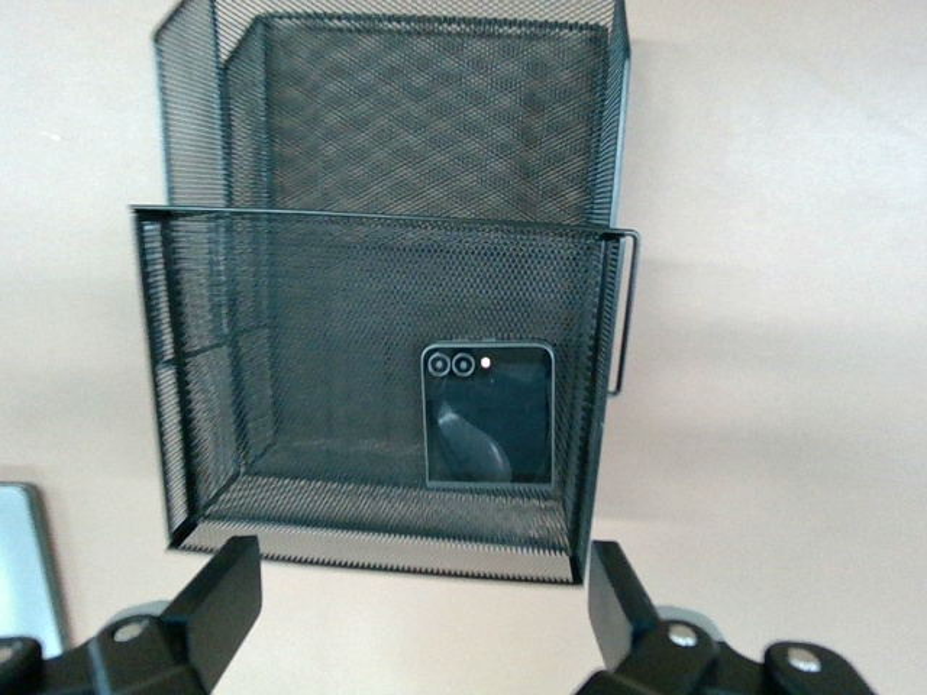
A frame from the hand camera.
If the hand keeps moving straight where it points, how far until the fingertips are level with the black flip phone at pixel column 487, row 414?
About 14.3 centimetres, forward only.
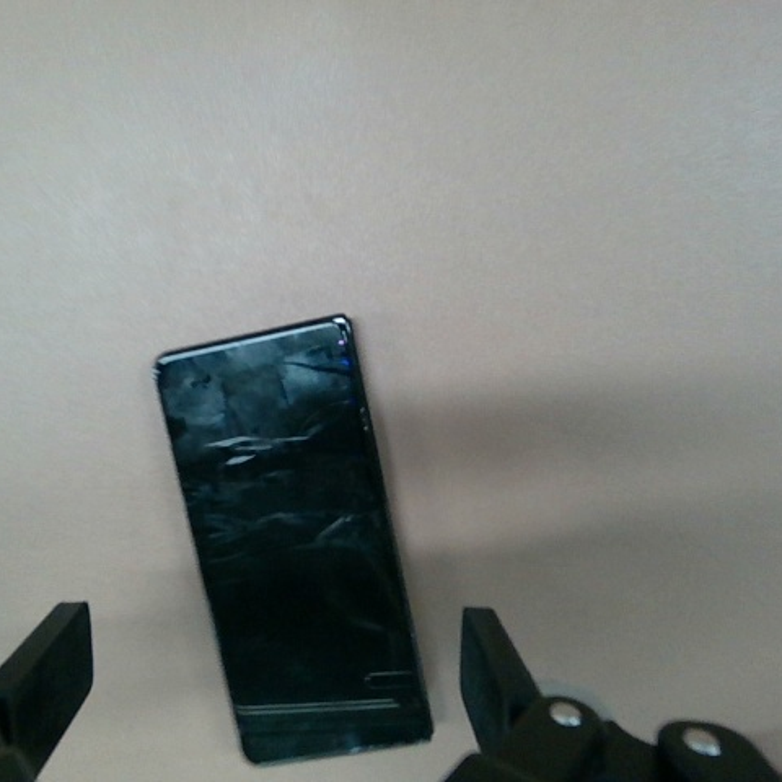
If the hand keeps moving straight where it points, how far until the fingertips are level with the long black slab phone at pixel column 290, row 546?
About 6.4 centimetres, forward only.
